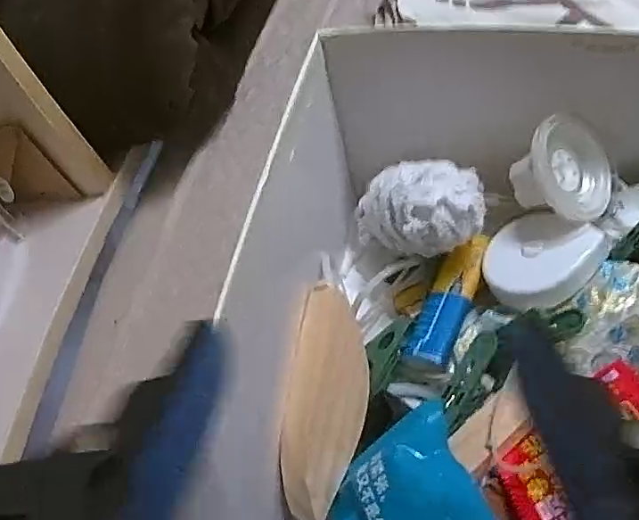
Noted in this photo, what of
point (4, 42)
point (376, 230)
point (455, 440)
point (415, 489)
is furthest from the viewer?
point (4, 42)

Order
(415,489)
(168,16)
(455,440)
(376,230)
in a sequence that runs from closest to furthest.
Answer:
(415,489) < (455,440) < (376,230) < (168,16)

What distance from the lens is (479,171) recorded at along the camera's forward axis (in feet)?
0.918

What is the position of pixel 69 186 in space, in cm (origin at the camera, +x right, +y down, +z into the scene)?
(-19.7, -5.2, 39.6)

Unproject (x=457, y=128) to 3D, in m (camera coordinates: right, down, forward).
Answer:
(0.068, -0.064, 0.260)

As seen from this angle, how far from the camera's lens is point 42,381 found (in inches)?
13.12

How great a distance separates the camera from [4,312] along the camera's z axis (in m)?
0.367

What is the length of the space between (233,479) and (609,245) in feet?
0.607

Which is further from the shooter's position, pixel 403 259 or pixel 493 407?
pixel 403 259

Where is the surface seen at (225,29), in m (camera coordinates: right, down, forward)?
(-0.082, -0.189, 0.425)

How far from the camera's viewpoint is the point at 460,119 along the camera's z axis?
0.255 meters

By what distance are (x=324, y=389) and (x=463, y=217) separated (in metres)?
0.093

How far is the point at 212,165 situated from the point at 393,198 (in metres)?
0.221

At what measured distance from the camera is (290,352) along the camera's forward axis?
0.217 m

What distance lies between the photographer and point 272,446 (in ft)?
0.660

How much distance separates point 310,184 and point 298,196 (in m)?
0.016

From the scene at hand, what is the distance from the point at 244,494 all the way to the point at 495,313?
133 mm

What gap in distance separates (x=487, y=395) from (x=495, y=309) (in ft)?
0.154

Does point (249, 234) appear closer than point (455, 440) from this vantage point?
Yes

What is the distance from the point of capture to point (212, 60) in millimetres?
408

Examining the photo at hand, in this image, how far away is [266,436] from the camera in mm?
196

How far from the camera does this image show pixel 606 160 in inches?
9.87

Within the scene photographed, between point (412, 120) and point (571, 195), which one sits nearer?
point (571, 195)
